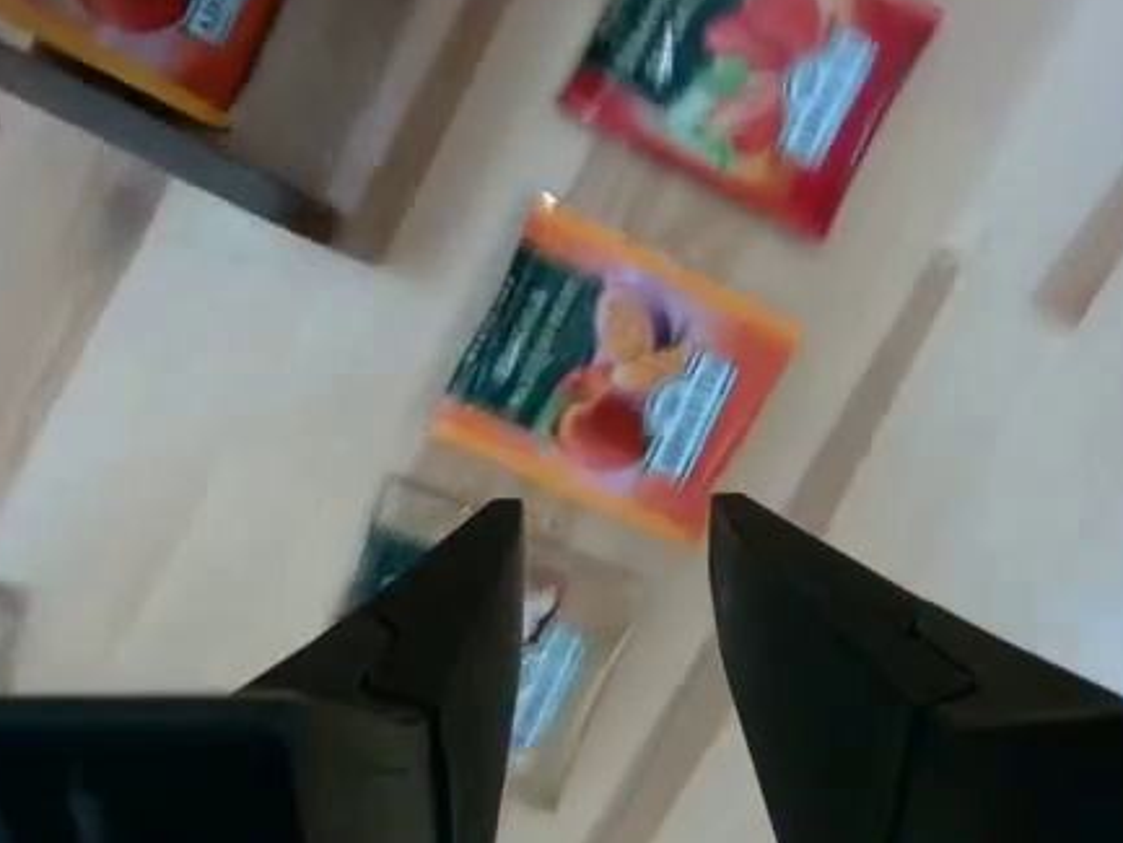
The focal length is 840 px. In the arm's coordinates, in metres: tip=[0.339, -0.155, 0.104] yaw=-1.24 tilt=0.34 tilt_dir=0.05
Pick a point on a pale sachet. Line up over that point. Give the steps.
Pale sachet: pixel (545, 657)
Where the gripper would land: (544, 458)
Offset right in the picture ≈ 0.000 m
Offset up in the picture ≈ -0.053 m
Picture right, in the arm's axes = (cos(yaw), sin(yaw)) = (cos(-1.24), sin(-1.24)) = (0.325, -0.946)
Picture up, in the arm's axes = (-sin(yaw), cos(yaw)) = (0.946, 0.325)
Move = offset right · picture right + offset up · picture up = 0.000 · (0.325, -0.946) + (-0.053) · (0.946, 0.325) = (-0.050, -0.017) m
Target = tip + move = (0.339, -0.155) + (-0.050, -0.017) = (0.289, -0.172) m
Distance to move = √((-0.050)² + (-0.017)²) = 0.053 m
Already lined up (within 0.02 m)? 0.053 ≥ 0.02, so no
